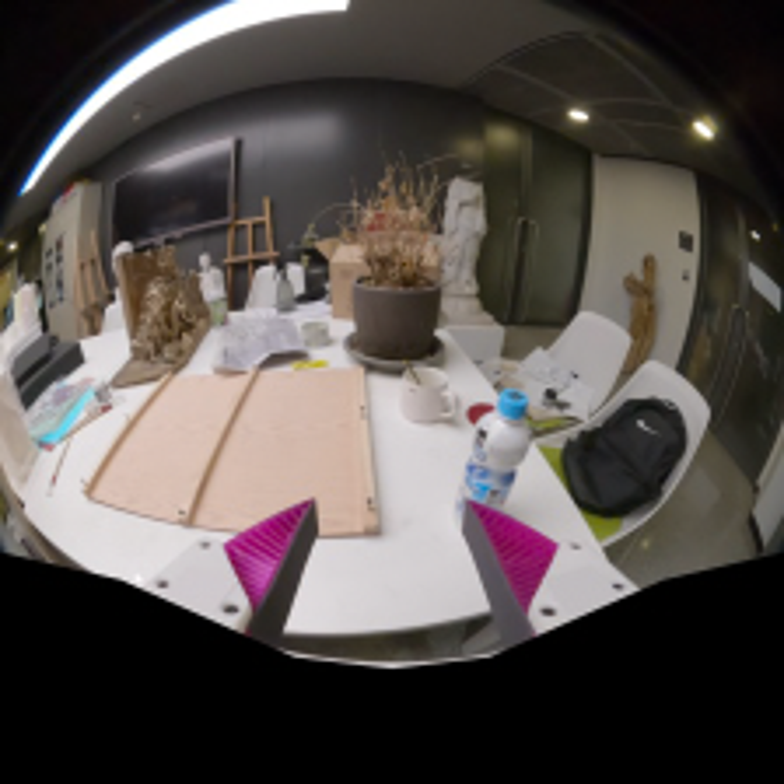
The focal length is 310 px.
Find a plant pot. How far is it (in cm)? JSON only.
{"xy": [390, 323], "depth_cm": 69.7}
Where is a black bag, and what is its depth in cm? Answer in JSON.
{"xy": [617, 467], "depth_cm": 70.0}
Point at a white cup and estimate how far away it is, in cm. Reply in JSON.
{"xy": [432, 397], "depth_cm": 55.3}
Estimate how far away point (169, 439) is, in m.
0.480
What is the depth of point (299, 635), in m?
0.240
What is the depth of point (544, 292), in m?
3.395
